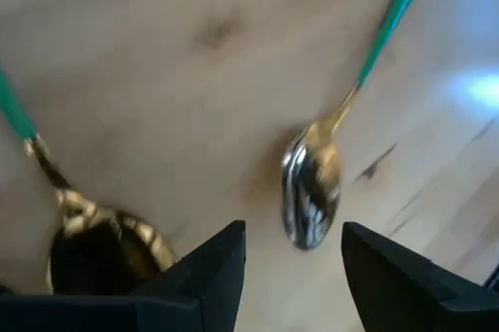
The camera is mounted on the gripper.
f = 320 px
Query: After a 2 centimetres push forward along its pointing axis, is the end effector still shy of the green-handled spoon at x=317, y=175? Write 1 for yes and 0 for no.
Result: 1
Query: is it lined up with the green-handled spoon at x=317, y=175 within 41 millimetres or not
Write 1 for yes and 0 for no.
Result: 1
